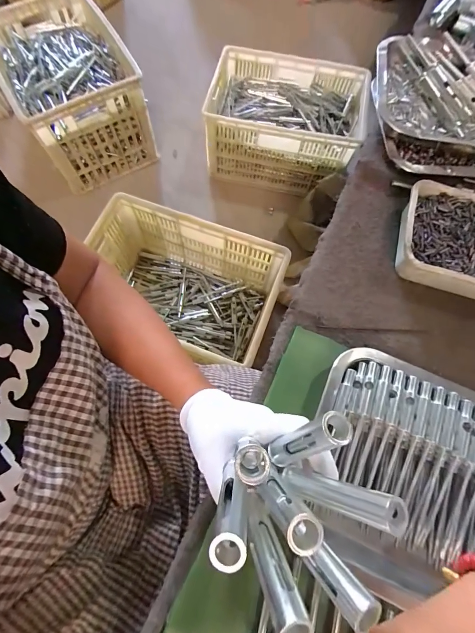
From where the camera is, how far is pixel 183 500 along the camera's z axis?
1.471ft

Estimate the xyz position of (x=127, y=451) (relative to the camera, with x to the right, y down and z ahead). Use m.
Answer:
(-0.153, 0.185, 0.433)

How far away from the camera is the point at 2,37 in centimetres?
90.5

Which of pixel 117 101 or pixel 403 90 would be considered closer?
pixel 403 90

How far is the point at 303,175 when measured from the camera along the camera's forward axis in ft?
3.326

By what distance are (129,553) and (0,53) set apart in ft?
4.406

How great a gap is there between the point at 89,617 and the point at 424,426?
426 mm

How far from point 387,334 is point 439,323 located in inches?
2.68

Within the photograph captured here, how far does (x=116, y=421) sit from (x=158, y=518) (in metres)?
0.151

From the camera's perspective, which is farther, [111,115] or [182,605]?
[111,115]

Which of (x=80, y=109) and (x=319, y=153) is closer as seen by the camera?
(x=80, y=109)

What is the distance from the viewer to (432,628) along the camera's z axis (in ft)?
0.605

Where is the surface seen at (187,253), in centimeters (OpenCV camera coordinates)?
(-15.0, -18.8, 90.9)

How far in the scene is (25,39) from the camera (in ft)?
2.991

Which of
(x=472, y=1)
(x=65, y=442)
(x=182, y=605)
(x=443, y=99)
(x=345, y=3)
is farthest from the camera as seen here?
(x=345, y=3)

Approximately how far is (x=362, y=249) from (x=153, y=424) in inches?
14.41

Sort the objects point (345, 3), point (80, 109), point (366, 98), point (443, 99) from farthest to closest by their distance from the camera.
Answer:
point (345, 3) > point (366, 98) > point (80, 109) > point (443, 99)

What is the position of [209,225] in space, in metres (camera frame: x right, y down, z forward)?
(-0.071, -0.223, 0.754)

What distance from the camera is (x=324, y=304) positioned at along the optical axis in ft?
1.228

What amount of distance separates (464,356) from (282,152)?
810mm

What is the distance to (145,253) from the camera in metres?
0.970

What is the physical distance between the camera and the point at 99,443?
0.314 metres

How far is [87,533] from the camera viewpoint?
415 mm
